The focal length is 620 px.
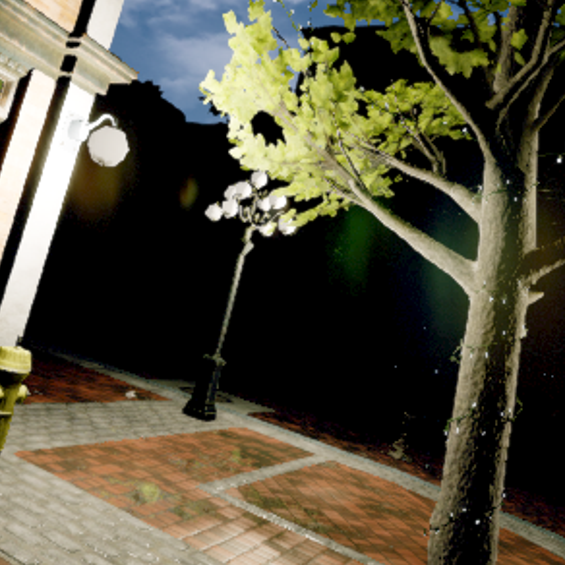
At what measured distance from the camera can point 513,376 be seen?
3714 millimetres

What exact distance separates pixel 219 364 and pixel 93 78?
5148mm

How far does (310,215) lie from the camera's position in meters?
5.03

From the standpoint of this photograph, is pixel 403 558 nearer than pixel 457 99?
No

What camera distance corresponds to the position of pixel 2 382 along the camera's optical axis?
4.43 meters

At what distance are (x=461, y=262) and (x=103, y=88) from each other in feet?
10.4

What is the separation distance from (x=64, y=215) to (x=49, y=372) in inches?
717

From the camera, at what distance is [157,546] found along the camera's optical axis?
4.35m

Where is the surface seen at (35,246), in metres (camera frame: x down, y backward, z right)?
(-0.30, -4.78, -1.98)

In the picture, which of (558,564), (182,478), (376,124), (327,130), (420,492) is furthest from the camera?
(420,492)

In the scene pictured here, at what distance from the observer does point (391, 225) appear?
4217 mm

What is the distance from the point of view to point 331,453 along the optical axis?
924 centimetres

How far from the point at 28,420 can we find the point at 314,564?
325cm

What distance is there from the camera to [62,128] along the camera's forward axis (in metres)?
4.74

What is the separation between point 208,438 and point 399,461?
166 inches

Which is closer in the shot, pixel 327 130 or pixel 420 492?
pixel 327 130

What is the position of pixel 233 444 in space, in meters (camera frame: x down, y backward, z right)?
(1.99, -8.19, -0.67)

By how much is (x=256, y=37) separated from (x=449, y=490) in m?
3.24

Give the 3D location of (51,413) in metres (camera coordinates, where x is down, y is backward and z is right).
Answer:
(1.42, -6.97, -2.62)

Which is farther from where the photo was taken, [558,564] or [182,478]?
[558,564]

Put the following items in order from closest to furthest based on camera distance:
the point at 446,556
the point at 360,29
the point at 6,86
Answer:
the point at 446,556
the point at 6,86
the point at 360,29

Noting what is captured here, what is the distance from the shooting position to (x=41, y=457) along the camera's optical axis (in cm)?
547

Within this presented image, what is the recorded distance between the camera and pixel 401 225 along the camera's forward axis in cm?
418
